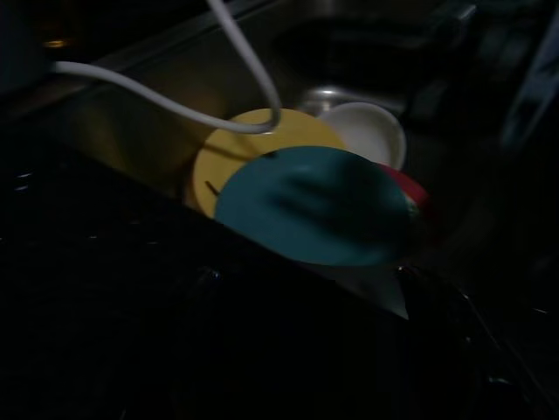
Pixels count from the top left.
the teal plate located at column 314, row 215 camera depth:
38 cm.
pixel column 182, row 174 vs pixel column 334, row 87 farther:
Pixel column 334, row 87.
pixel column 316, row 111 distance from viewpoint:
58 cm.
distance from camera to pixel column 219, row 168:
45 cm.
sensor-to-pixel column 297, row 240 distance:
36 cm.
